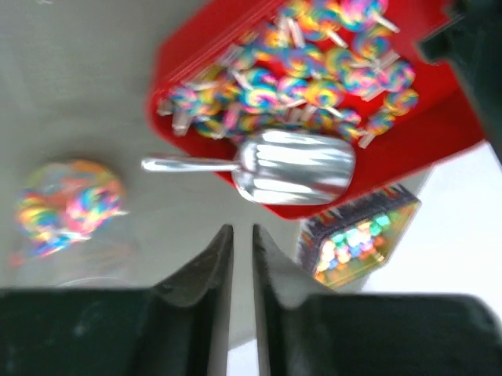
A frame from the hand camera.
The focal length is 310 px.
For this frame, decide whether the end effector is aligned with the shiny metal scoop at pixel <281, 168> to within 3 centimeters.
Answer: No
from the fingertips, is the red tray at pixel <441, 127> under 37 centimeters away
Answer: Yes
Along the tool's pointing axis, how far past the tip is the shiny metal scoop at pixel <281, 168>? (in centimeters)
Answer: It's 8.8 centimeters.
